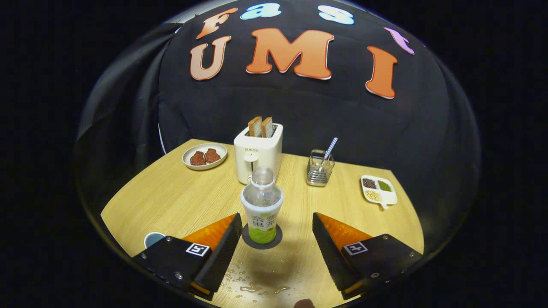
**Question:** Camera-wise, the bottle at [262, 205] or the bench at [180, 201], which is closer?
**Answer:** the bottle

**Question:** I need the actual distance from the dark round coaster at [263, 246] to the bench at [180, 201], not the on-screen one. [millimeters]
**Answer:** 288 mm

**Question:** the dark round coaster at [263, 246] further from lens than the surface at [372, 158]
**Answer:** no

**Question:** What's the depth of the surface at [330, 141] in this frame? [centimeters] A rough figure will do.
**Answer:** 56 cm

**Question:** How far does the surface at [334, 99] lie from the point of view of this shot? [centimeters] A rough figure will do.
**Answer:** 46 cm

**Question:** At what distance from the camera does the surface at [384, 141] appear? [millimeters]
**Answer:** 476 mm

